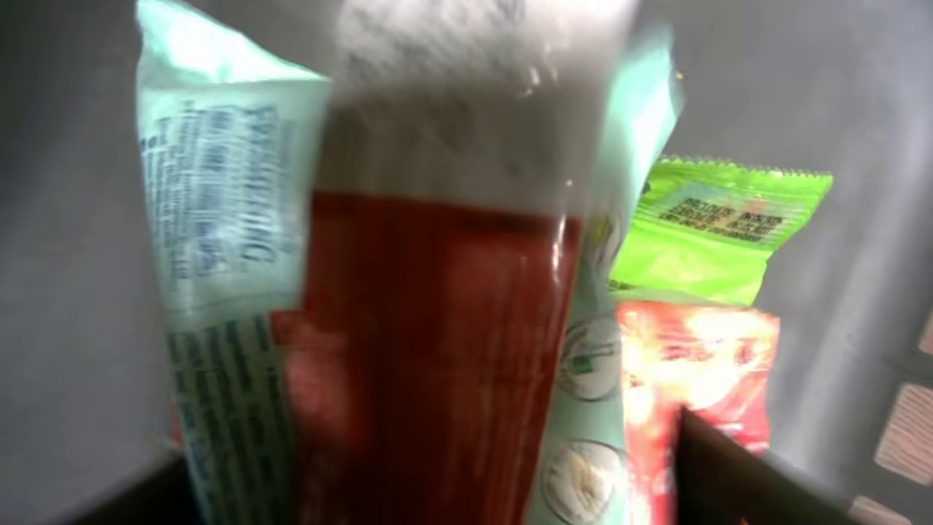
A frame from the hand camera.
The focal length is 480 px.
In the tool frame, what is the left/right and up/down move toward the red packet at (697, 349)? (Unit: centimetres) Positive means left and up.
-4.3, +2.0
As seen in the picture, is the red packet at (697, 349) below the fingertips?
no
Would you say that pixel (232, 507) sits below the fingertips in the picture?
yes
